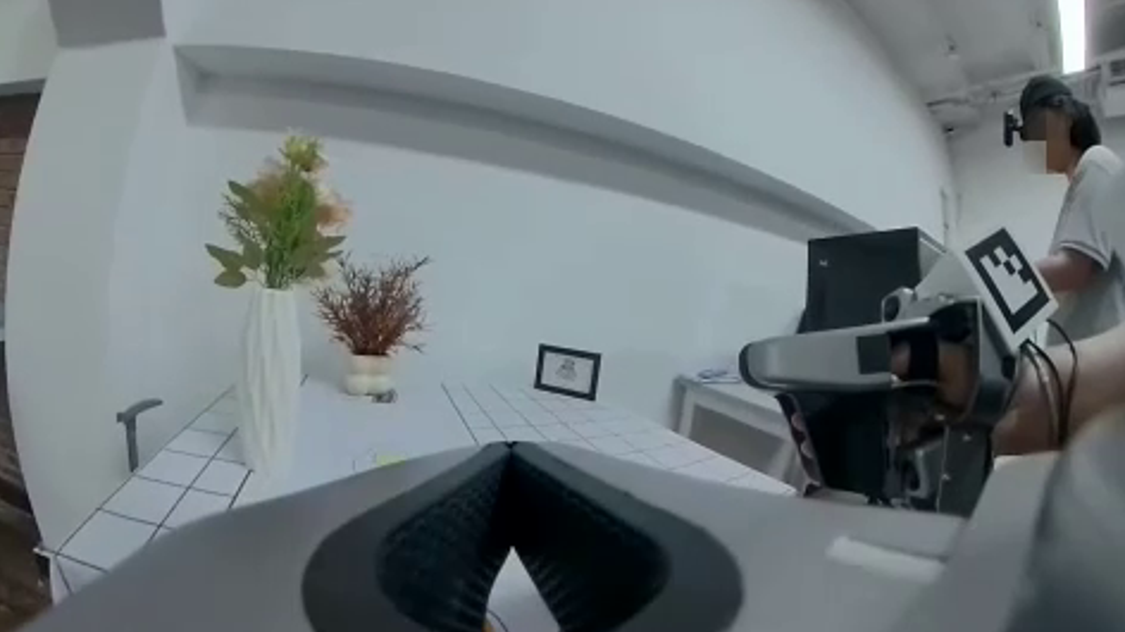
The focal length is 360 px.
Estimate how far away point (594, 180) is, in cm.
106.3
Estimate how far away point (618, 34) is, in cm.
91.9
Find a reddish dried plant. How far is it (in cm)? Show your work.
Pixel: (373, 311)
Endpoints: (317, 305), (422, 308)
Span in the image = √((422 - 317)² + (308 - 305)²) = 105 px
Real span ≈ 20.6 cm
Distance = focal length × real span / span in the image = 360 × 20.6 / 105 = 70.6 cm
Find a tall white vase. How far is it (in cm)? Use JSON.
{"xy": [272, 339], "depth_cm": 33.5}
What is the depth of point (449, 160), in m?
0.935
